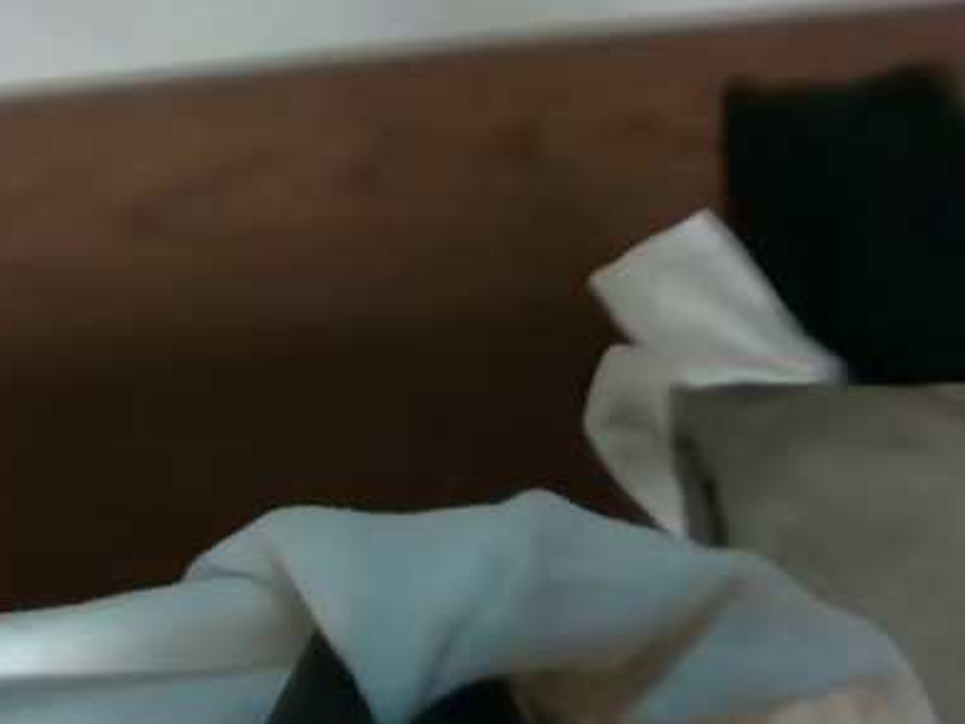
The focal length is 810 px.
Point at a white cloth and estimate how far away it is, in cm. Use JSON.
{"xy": [690, 299], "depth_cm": 42.8}
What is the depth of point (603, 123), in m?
0.48
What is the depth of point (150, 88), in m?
0.51
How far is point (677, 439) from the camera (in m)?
0.39
